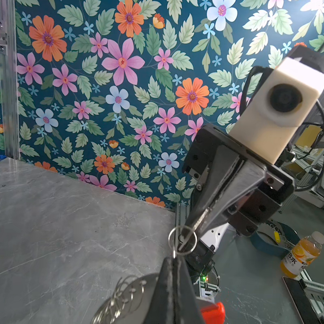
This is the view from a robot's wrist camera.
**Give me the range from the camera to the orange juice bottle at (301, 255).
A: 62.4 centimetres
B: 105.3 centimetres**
A: 62.4 centimetres

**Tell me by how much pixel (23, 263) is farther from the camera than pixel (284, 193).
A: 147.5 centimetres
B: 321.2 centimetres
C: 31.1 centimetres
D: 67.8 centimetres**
C: 31.1 centimetres

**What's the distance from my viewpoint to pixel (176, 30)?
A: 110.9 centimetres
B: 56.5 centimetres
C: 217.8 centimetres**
B: 56.5 centimetres

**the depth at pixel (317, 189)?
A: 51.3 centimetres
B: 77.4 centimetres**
A: 51.3 centimetres

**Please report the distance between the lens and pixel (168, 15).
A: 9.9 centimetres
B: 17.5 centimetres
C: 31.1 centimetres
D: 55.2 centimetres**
D: 55.2 centimetres

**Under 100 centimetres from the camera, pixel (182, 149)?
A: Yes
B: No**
A: Yes

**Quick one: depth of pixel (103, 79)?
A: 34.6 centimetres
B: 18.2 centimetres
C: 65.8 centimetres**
C: 65.8 centimetres

